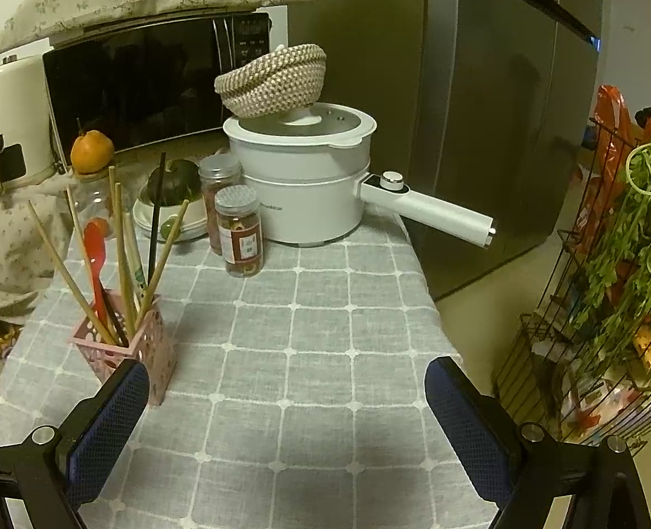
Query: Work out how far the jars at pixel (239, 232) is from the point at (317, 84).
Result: roughly 24.6 centimetres
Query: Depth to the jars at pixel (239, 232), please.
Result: roughly 43.2 centimetres
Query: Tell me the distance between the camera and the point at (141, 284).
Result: roughly 28.4 centimetres
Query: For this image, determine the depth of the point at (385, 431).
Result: roughly 31.1 centimetres
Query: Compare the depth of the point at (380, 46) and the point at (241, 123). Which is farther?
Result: the point at (380, 46)
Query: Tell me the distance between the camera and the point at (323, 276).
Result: roughly 48.9 centimetres
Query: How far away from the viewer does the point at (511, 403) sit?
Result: roughly 56.0 centimetres
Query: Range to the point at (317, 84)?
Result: roughly 45.7 centimetres
